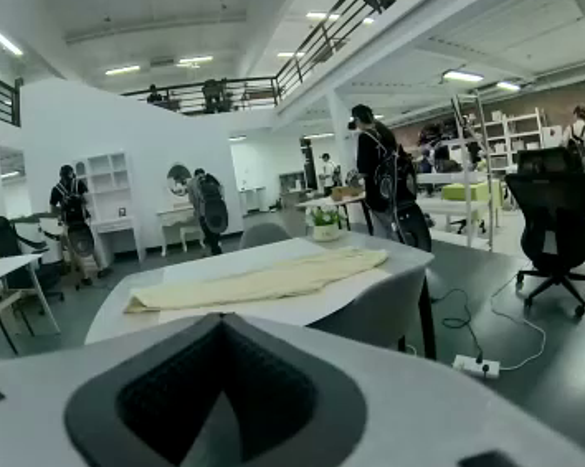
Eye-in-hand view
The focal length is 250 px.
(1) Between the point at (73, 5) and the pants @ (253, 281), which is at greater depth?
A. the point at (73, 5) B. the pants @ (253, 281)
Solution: A. the point at (73, 5)
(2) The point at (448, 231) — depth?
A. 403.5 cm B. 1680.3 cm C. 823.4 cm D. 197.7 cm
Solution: A. 403.5 cm
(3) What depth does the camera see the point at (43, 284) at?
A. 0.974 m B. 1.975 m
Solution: B. 1.975 m
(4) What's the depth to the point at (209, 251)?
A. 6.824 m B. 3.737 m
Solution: B. 3.737 m
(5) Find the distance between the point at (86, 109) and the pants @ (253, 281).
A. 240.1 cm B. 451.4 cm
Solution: B. 451.4 cm
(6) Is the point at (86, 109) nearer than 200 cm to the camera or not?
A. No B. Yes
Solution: A. No
